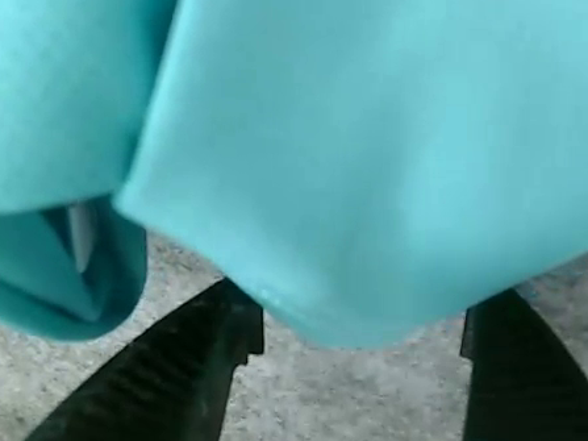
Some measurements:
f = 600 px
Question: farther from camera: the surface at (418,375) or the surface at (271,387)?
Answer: the surface at (271,387)

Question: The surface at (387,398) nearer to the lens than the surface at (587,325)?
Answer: nope

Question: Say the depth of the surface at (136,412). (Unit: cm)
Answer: 9 cm

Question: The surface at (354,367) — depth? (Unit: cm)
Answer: 15 cm

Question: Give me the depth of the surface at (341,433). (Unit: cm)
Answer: 17 cm

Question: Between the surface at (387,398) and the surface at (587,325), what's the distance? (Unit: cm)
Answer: 5 cm

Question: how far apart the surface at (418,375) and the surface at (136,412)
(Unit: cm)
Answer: 7 cm

